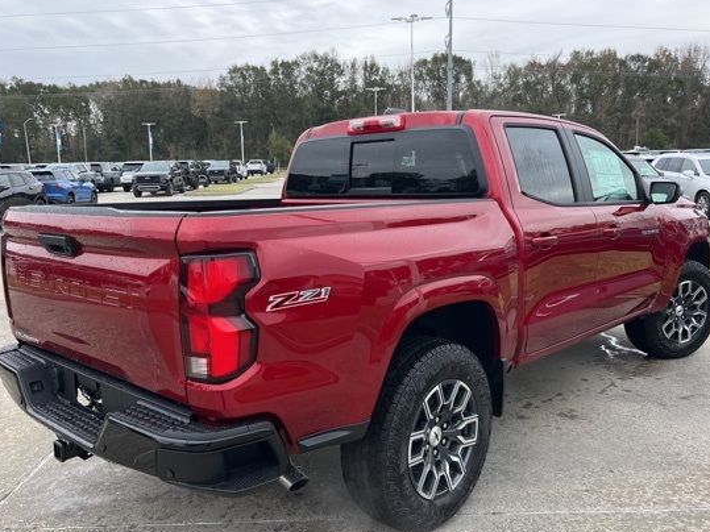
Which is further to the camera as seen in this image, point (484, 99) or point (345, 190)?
point (484, 99)

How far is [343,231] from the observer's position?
2.41m

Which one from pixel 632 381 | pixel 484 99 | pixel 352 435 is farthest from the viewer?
pixel 484 99

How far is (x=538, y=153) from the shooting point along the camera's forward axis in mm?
3765

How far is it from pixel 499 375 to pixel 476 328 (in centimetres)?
29

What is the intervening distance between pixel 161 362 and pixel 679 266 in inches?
169

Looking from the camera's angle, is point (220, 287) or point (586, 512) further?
point (586, 512)

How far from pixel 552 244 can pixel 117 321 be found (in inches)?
94.3

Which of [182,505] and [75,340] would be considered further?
[182,505]

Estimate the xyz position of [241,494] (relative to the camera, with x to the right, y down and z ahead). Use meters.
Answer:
(-0.40, 0.81, 2.14)

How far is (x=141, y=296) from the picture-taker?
2205mm

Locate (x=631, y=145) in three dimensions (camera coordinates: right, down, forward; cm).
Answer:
(3200, -1392, 7143)

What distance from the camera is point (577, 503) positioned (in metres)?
3.08

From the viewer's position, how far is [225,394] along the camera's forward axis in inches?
82.5

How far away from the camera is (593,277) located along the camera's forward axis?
3957mm

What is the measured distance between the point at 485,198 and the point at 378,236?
992 mm

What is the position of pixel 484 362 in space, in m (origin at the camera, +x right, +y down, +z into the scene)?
(0.70, 0.53, 3.30)

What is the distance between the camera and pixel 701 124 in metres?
70.7

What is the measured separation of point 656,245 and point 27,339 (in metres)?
4.26

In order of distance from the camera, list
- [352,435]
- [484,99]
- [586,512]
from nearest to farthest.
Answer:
[352,435] < [586,512] < [484,99]

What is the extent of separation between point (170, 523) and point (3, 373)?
3.60 feet

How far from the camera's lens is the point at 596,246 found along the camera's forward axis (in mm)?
3948

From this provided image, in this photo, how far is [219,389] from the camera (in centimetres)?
209
